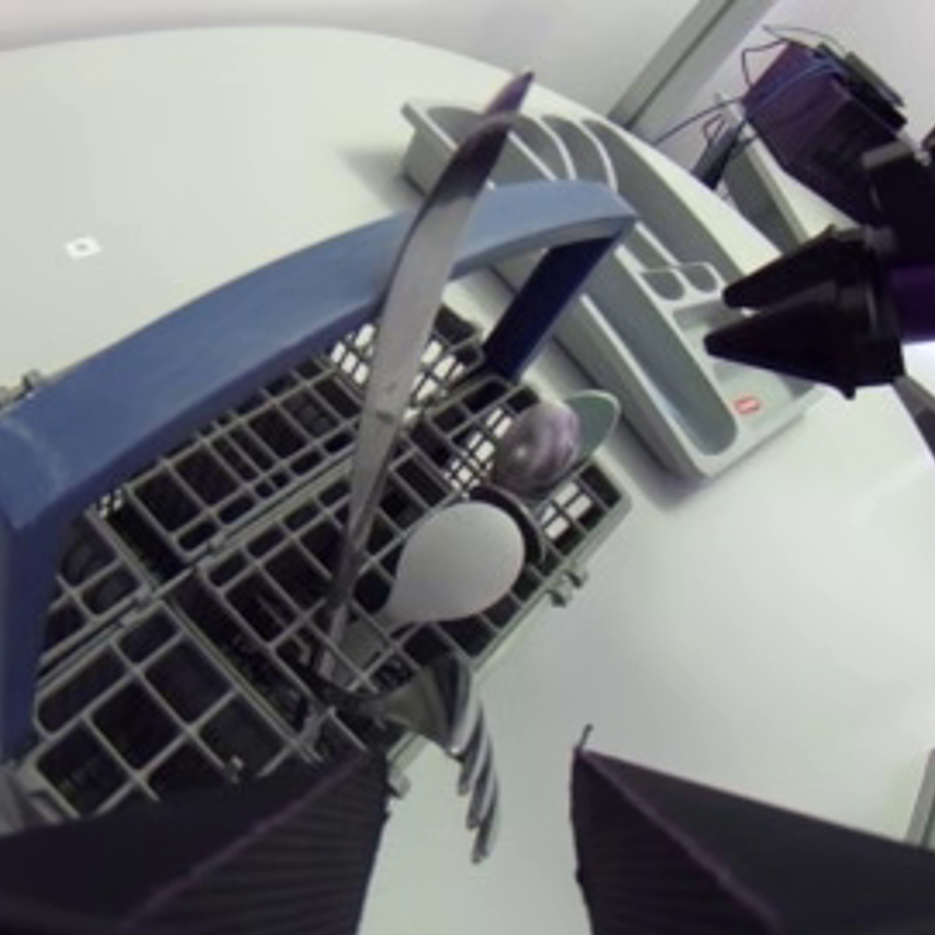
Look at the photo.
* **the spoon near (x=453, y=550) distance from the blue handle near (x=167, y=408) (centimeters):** 10.4
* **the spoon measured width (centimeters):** 3.4
